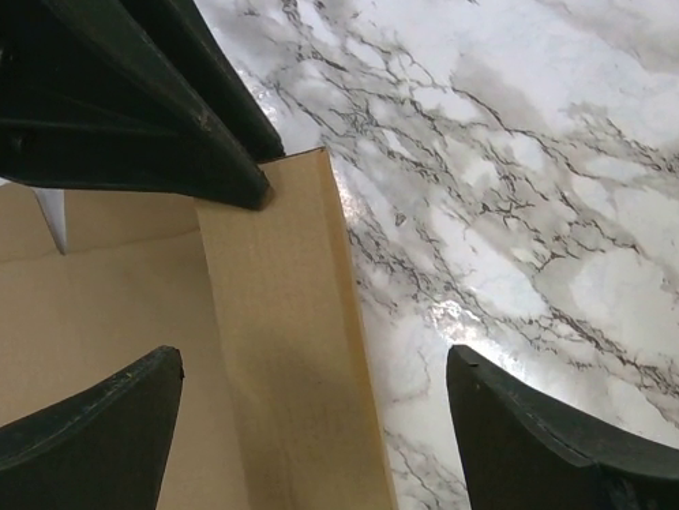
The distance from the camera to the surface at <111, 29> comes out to 5.1 inches.
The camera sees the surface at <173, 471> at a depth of 10.5 inches.
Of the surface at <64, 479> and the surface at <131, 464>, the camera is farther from the surface at <131, 464>.
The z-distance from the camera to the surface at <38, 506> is 3.0 inches.
